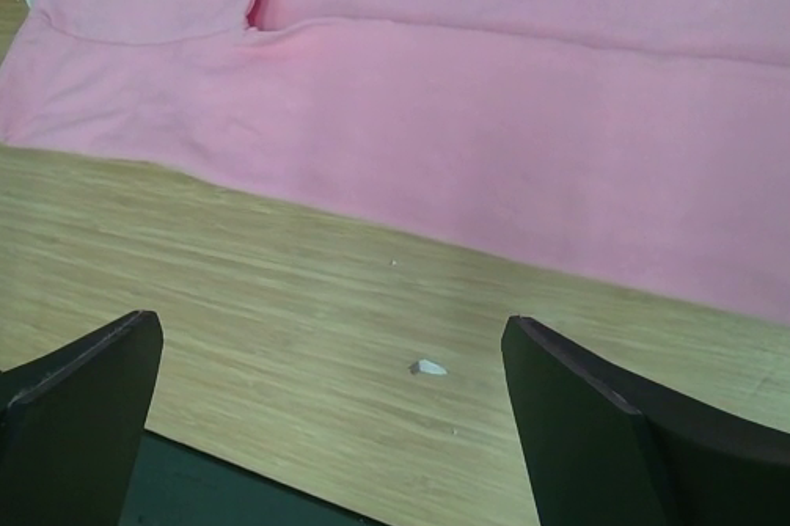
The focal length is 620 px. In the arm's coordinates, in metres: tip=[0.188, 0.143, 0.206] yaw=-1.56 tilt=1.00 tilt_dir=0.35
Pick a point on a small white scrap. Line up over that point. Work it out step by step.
Small white scrap: pixel (421, 368)
Spot straight below the gripper: (502, 300)
Offset right in the image ≈ -0.044 m
Offset up in the image ≈ -0.039 m
Image right, in the arm's axes = (cos(yaw), sin(yaw)) = (cos(-1.56), sin(-1.56)) = (0.011, -1.000)
Image up, in the arm's axes = (-sin(yaw), cos(yaw)) = (1.000, 0.011)
Move = offset right · image right + offset up · image up = -0.044 · (0.011, -1.000) + (-0.039) · (1.000, 0.011) = (-0.039, 0.044) m
New position = tip + move = (0.188, 0.143) + (-0.039, 0.044) = (0.149, 0.187) m
Length of the move = √((-0.039)² + 0.044²) = 0.059 m
Lined up before moving (within 0.02 m)? 0.059 ≥ 0.02, so no
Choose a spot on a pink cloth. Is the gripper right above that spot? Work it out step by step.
Pink cloth: pixel (564, 71)
Spot straight below the gripper: (502, 300)
Offset right in the image ≈ 0.033 m
Offset up in the image ≈ 0.117 m
Image right, in the arm's axes = (cos(yaw), sin(yaw)) = (cos(-1.56), sin(-1.56)) = (0.011, -1.000)
Image up, in the arm's axes = (-sin(yaw), cos(yaw)) = (1.000, 0.011)
Move = offset right · image right + offset up · image up = 0.033 · (0.011, -1.000) + 0.117 · (1.000, 0.011) = (0.117, -0.032) m
New position = tip + move = (0.188, 0.143) + (0.117, -0.032) = (0.305, 0.111) m
Length of the move = √(0.117² + (-0.032)²) = 0.121 m
Lined up (within 0.02 m)? 0.121 ≥ 0.02, so no
